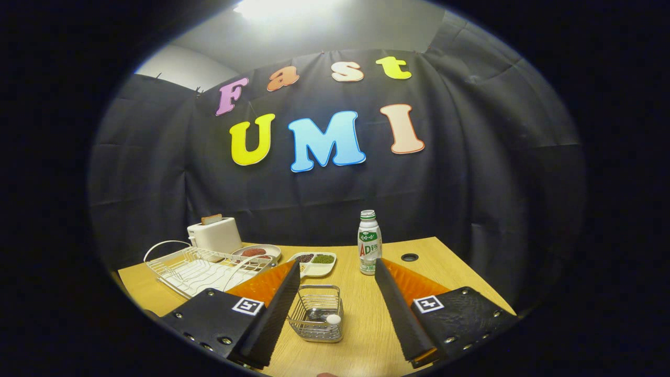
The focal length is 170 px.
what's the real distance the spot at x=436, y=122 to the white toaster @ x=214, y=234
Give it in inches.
Looks like 44.5 inches.
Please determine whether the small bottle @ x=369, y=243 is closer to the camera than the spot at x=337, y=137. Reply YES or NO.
YES.
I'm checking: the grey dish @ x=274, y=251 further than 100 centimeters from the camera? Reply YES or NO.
NO.
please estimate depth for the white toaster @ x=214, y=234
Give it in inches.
About 19.6 inches from the camera.
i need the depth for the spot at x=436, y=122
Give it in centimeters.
The depth is 68.8 centimeters.
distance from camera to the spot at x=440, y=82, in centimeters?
I'd estimate 62.8 centimeters.
